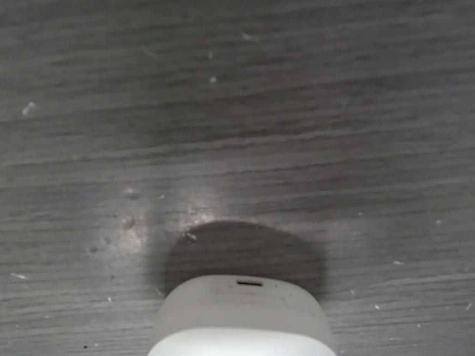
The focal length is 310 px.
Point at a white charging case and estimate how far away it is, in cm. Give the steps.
Location: (241, 353)
Endpoints: (151, 339), (335, 352)
Size in the image = sqrt((335 - 151)^2 + (352 - 339)^2) = 184 px
True size ≈ 5.2 cm
Distance from the camera = focal length * true size / size in the image = 310 * 5.2 / 184 = 8.8 cm
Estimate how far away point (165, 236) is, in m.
0.097
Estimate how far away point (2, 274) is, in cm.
10.5
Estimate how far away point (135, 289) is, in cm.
10.8
